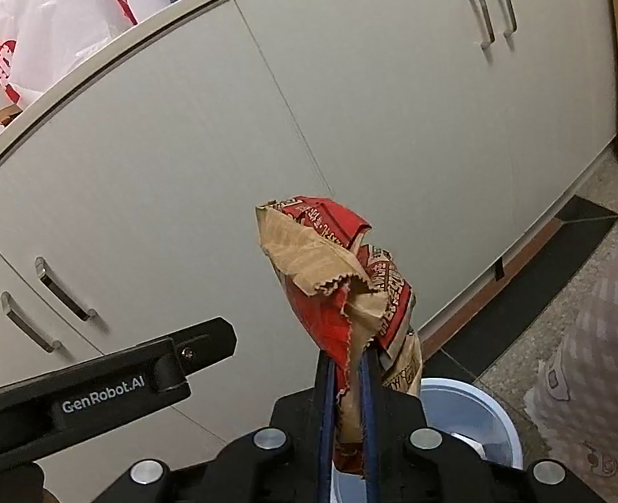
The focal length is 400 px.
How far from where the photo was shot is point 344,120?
19.43 inches

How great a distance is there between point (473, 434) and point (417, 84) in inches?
20.99

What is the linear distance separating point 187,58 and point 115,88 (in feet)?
0.27

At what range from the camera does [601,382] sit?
0.20 m

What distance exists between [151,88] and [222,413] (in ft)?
1.64

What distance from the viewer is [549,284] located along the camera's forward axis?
30.68 inches

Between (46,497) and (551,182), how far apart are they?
0.98 m

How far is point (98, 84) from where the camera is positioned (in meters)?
0.34

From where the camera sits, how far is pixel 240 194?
18.66 inches

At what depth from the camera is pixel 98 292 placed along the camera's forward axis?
0.44 meters

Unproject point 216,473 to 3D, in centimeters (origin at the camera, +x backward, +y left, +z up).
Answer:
(-6.3, 1.8, -4.0)

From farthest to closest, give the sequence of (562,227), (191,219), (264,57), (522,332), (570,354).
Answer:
(562,227), (522,332), (191,219), (264,57), (570,354)

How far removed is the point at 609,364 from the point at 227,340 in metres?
0.22

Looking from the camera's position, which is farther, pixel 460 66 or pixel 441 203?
pixel 441 203

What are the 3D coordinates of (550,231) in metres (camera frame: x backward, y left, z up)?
(-0.866, -0.601, 0.053)

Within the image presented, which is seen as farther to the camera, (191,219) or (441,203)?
(441,203)

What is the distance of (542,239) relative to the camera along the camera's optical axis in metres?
0.86

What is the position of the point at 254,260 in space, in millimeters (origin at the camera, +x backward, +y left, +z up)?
(-523, 72, -11)

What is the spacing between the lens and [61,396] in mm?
88

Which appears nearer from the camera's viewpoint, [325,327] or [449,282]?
[325,327]

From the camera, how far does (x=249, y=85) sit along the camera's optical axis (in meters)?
0.42

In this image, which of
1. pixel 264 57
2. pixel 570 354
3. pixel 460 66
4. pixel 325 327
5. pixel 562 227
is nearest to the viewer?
pixel 325 327

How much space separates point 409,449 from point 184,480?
0.04 m
